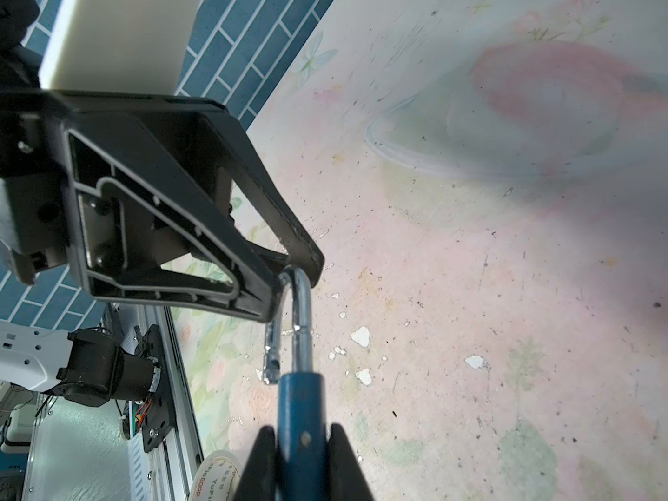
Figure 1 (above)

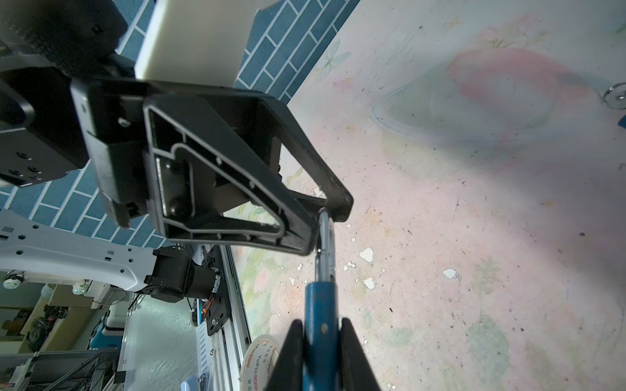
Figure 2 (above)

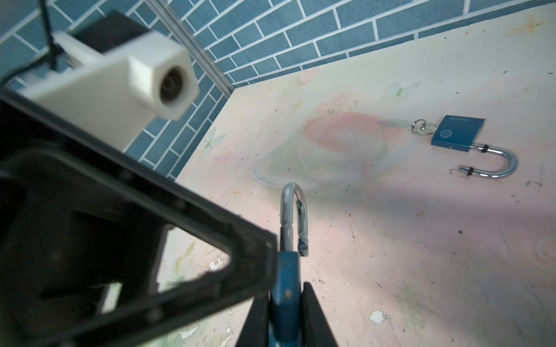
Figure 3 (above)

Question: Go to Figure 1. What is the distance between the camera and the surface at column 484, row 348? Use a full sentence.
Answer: Along the camera's viewing axis, the surface at column 484, row 348 is 25.2 cm out.

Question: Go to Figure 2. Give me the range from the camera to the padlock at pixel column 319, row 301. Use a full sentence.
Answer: The distance between the lens and the padlock at pixel column 319, row 301 is 7.9 cm.

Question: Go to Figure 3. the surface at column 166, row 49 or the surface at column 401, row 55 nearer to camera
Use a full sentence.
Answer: Comparing the surface at column 166, row 49 with the surface at column 401, row 55, the nearer to the camera is the surface at column 166, row 49.

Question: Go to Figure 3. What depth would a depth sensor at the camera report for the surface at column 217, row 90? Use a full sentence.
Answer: The z-distance from the camera to the surface at column 217, row 90 is 68.5 cm.

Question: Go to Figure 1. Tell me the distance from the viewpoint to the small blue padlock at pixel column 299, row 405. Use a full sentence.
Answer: The scene depth at the small blue padlock at pixel column 299, row 405 is 7.8 cm.

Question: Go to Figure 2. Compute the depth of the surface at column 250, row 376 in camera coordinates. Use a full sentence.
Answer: The camera sees the surface at column 250, row 376 at a depth of 30.9 cm.

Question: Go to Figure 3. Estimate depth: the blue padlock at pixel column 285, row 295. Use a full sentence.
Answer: The photo places the blue padlock at pixel column 285, row 295 at a depth of 7.2 cm.

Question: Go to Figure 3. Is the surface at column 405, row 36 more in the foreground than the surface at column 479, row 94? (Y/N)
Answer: N.

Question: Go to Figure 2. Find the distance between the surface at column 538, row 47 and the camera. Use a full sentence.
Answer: The scene depth at the surface at column 538, row 47 is 26.3 cm.

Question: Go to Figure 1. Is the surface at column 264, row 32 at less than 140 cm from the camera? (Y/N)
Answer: Y.

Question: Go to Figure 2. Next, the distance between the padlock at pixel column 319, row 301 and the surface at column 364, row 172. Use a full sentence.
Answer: The real-world distance between the padlock at pixel column 319, row 301 and the surface at column 364, row 172 is approximately 30.3 cm.

